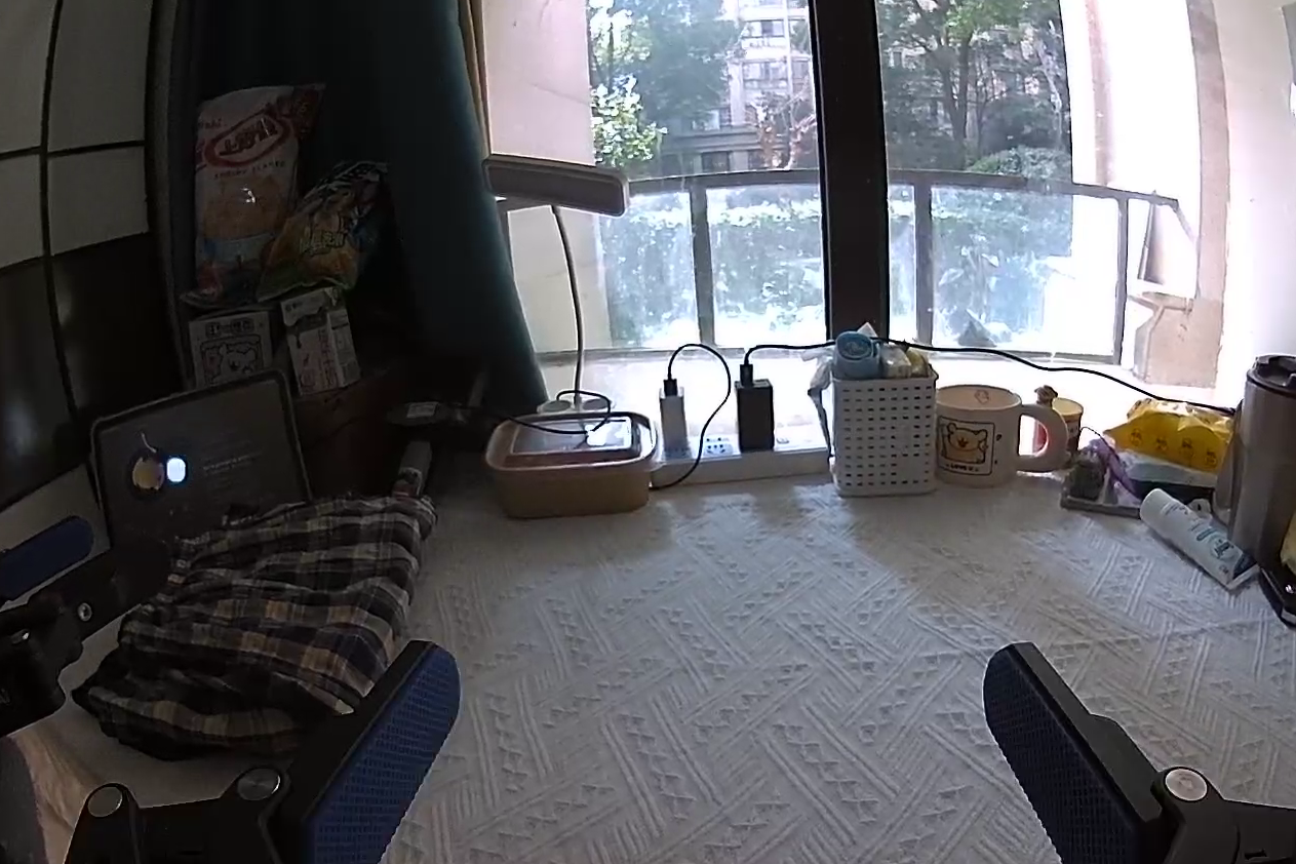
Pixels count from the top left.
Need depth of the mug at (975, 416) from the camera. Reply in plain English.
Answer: 568 millimeters, roughly.
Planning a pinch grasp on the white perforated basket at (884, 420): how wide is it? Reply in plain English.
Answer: Maybe 96 millimeters.
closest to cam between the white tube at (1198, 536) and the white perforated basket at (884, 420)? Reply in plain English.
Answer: the white tube
